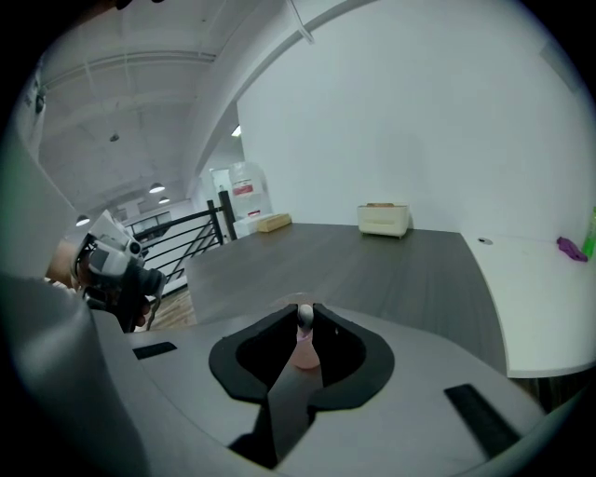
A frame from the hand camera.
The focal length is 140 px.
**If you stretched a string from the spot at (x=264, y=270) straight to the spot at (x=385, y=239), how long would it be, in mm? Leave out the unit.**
475

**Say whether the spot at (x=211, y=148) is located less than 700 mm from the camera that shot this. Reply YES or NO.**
NO.

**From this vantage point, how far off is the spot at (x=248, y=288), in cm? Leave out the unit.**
37.2

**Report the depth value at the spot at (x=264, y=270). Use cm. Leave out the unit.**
45.8

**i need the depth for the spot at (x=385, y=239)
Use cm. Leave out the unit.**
51.5

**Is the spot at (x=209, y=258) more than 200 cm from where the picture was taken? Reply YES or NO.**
NO.

